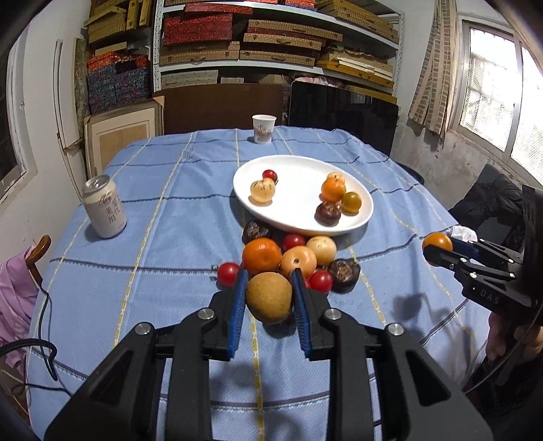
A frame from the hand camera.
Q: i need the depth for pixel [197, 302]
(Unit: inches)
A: Depth: 8.5 inches.
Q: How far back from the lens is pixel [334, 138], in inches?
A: 28.8 inches.
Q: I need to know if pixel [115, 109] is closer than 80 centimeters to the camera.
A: No
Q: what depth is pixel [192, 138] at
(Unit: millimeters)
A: It's about 620 millimeters away.
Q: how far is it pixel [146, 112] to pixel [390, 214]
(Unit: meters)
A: They're about 1.431 meters apart.
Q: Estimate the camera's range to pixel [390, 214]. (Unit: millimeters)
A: Maybe 377 millimeters.
